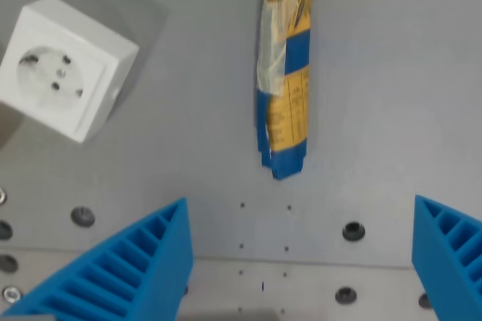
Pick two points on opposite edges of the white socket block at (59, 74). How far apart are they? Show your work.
True size ≈ 7.4 cm
Edges: (36, 119), (89, 18)
Size in pixels = √((89 − 36)² + (119 − 18)²) = 114 px
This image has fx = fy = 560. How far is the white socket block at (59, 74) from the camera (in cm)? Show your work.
Distance = focal length × true size / size in pixels = 560 × 7.4 / 114 = 36.4 cm
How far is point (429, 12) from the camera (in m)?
0.373
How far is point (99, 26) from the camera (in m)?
0.369
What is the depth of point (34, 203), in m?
0.430
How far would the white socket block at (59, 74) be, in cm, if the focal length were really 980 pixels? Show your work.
Distance = focal length × true size / size in pixels = 980 × 7.4 / 114 = 63.6 cm
